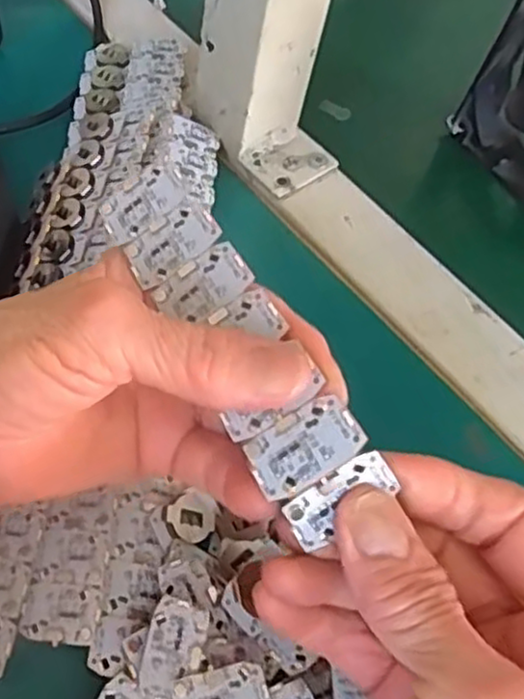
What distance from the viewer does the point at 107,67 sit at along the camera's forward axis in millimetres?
360

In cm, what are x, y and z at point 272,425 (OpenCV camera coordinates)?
(0.1, 2.0, 19.3)

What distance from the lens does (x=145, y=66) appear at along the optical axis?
0.37 metres

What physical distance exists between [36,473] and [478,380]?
0.634 feet

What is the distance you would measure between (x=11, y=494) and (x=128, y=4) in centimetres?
34.0

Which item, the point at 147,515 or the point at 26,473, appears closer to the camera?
the point at 26,473

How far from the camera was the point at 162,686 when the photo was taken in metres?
0.22

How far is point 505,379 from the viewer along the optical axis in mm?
320

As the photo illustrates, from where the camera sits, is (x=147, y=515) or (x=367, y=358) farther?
(x=367, y=358)

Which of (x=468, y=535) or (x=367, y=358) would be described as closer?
(x=468, y=535)

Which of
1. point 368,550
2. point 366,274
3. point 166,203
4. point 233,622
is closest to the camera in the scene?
point 368,550

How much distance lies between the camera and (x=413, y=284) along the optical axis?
33.8 cm

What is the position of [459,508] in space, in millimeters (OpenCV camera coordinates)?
(47, 40, 196)

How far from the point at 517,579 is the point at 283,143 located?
0.24 metres

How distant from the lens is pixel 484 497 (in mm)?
196

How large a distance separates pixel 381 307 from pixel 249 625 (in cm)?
15.5

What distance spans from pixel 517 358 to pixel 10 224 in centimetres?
22.8

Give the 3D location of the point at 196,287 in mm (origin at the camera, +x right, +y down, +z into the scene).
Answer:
(-21, -19, 207)

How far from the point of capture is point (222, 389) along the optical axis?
18.4 centimetres

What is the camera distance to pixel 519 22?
0.34 meters

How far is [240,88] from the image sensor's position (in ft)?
1.06

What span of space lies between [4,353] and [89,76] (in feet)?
0.77

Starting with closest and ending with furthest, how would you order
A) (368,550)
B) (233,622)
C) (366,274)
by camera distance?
1. (368,550)
2. (233,622)
3. (366,274)
